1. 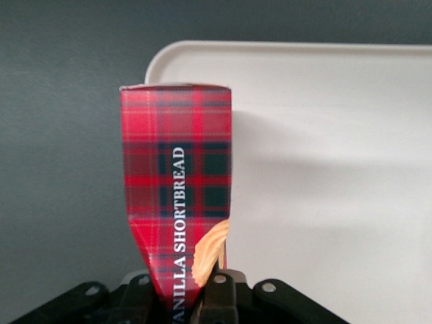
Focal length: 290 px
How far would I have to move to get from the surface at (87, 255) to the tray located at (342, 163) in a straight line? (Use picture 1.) approx 236 millimetres
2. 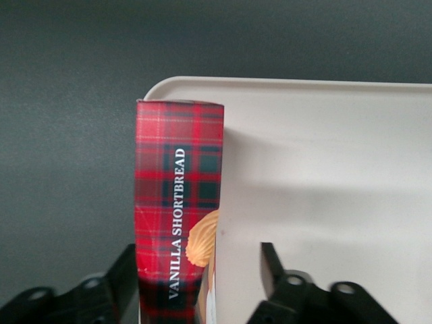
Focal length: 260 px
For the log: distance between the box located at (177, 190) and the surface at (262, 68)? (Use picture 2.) I'd say 158 millimetres.
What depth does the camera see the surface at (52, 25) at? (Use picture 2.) 216 millimetres.
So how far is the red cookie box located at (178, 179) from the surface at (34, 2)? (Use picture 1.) ~219 millimetres
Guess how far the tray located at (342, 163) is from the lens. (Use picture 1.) Maybe 262 millimetres.
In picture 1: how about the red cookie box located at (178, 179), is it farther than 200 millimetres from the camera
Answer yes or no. no
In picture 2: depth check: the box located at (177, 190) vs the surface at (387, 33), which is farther That would be the surface at (387, 33).
